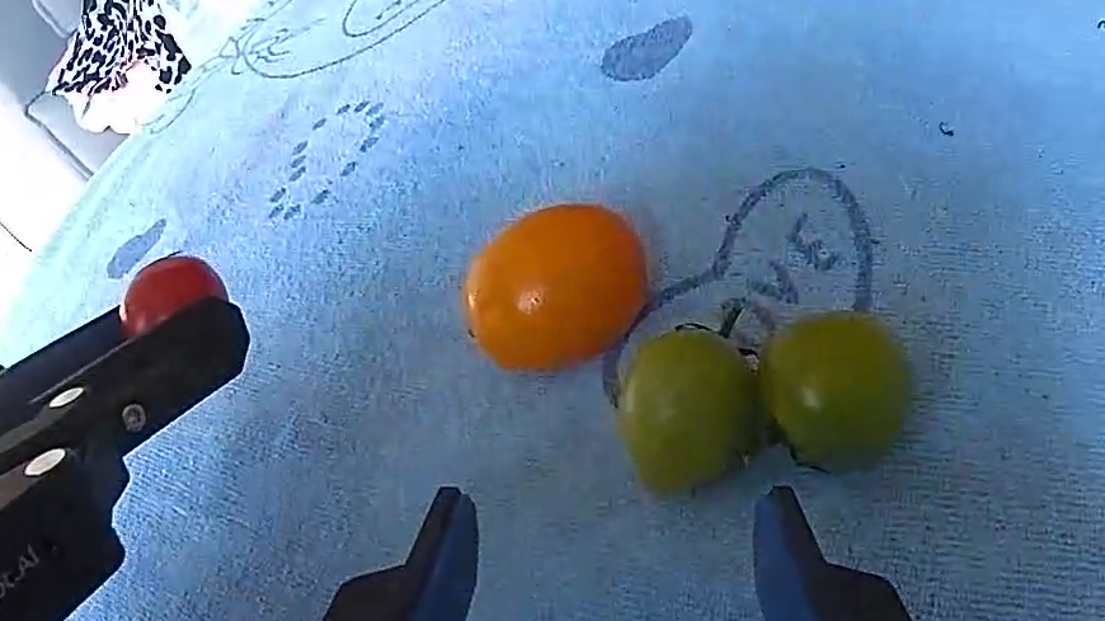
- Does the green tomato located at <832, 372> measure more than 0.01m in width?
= yes
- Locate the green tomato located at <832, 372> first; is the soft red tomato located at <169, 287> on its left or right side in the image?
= left
